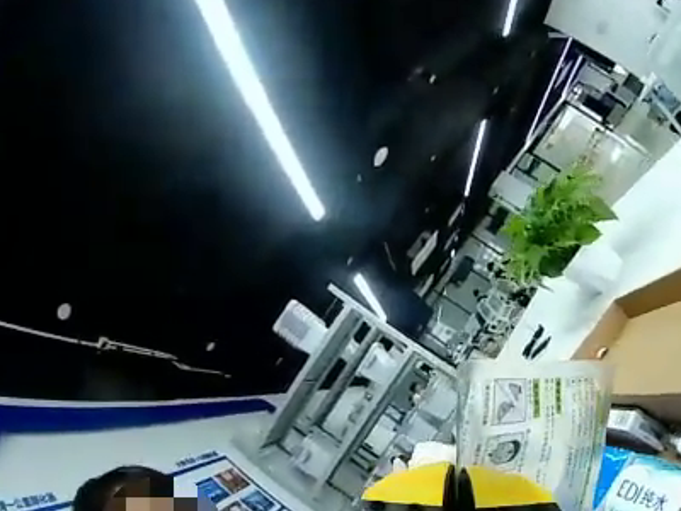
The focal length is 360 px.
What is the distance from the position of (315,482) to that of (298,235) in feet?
6.891

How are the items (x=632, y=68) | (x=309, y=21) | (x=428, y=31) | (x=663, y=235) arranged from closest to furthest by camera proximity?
(x=663, y=235) → (x=309, y=21) → (x=428, y=31) → (x=632, y=68)

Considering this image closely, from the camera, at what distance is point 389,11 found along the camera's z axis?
7.541ft

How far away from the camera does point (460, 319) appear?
5324 mm

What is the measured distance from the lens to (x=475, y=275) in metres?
5.405

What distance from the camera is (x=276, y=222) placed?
295.7 centimetres

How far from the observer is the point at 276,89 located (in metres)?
2.178

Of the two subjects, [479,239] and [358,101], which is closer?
[358,101]

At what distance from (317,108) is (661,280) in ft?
8.502

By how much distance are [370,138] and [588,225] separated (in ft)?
9.148

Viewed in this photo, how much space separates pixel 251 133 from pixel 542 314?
2.039 meters

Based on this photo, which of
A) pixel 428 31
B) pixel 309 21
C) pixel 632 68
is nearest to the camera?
pixel 309 21

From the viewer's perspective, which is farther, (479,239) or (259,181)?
(479,239)

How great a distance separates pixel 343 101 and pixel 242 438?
2.723 m

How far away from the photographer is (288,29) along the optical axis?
190.9cm

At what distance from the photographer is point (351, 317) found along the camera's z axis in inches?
106.15

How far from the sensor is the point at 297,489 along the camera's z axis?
216.8 cm

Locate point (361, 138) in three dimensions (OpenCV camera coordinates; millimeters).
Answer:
(147, -1056, 3144)

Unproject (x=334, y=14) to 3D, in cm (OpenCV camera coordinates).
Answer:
(-17.0, -161.8, 203.4)

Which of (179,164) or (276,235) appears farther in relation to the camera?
(276,235)

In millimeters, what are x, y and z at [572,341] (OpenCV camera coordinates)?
(603, 221, 776)

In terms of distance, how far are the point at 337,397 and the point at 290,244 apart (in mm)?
1640

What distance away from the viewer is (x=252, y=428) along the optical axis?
2.776 meters
